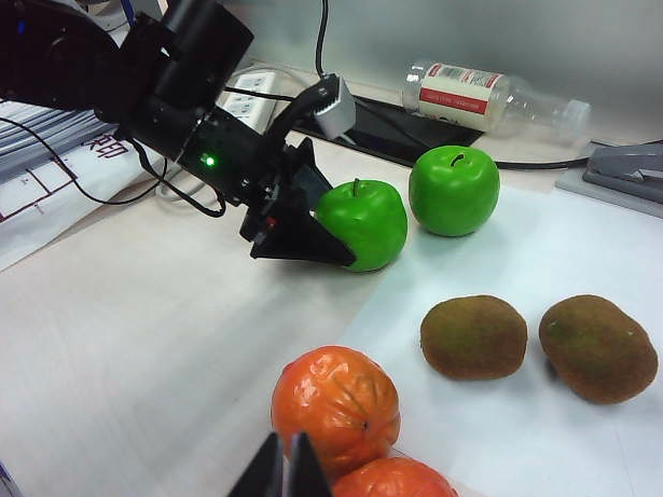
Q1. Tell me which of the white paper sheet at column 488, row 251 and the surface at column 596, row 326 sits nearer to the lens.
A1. surface at column 596, row 326

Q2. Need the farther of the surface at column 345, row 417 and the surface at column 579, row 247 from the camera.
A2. surface at column 579, row 247

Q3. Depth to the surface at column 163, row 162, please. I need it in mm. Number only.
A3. 593

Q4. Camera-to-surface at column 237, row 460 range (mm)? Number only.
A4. 328

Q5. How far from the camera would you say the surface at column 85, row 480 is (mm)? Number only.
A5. 334

